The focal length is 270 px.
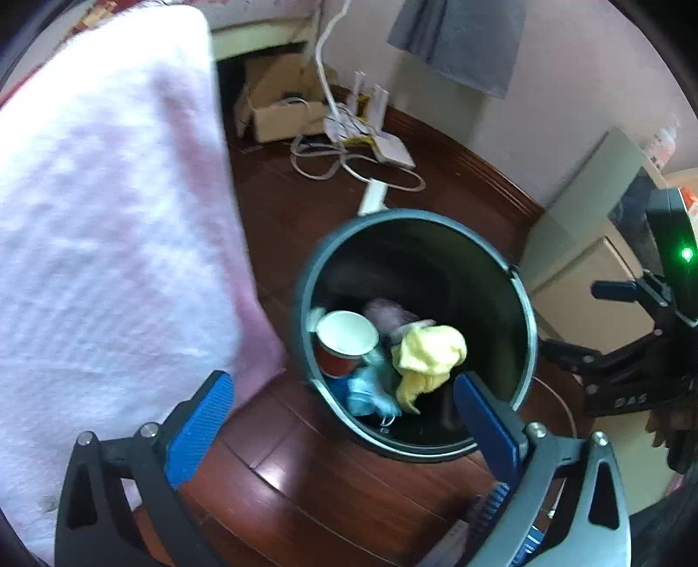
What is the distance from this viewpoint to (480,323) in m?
0.309

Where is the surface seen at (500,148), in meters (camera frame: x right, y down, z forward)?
(0.461, -0.430, 0.578)

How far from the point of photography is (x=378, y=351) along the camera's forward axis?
38.5cm

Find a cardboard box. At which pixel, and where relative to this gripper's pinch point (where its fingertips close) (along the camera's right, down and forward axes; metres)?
(279, 109), offset (-0.161, -0.540, 0.446)

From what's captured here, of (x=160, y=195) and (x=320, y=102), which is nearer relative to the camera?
(x=160, y=195)

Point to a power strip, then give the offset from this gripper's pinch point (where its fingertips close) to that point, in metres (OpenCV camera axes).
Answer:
(373, 199), offset (0.068, -0.232, 0.377)

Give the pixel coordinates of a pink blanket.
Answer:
(109, 227)

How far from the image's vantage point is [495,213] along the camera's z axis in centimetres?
65.7

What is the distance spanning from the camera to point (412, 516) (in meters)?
0.332

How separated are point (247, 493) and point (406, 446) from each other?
320mm

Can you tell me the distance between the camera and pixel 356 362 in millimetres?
343

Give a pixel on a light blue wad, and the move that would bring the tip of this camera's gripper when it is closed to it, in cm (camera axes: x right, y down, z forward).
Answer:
[367, 393], offset (3.6, 9.1, 20.5)

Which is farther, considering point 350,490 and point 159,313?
point 350,490

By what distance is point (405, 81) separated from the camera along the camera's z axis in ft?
1.985

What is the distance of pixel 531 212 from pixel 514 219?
0.068m

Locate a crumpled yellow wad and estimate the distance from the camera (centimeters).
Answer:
(430, 349), 28.2 centimeters

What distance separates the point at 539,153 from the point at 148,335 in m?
0.865

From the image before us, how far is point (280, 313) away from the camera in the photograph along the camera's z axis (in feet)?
1.507

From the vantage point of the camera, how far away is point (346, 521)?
323 mm

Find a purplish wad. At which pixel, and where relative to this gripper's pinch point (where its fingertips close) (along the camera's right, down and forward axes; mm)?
(388, 314), offset (74, -9, 269)

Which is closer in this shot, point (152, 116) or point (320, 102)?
point (152, 116)

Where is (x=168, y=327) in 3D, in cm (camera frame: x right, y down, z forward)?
(-11.1, 1.9, 14.7)

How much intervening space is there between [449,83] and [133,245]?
0.832 m
